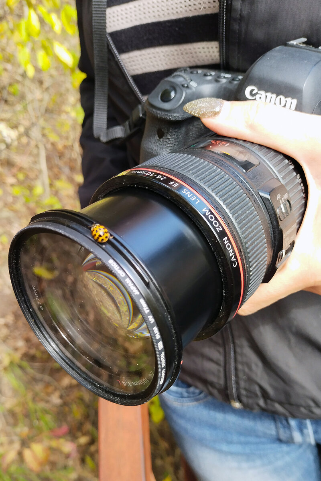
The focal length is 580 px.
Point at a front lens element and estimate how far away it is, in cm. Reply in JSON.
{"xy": [88, 313], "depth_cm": 25.1}
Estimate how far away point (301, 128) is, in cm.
24.9
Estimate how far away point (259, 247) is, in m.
0.246
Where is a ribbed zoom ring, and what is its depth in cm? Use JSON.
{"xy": [228, 207], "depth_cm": 23.8}
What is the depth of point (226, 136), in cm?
26.7
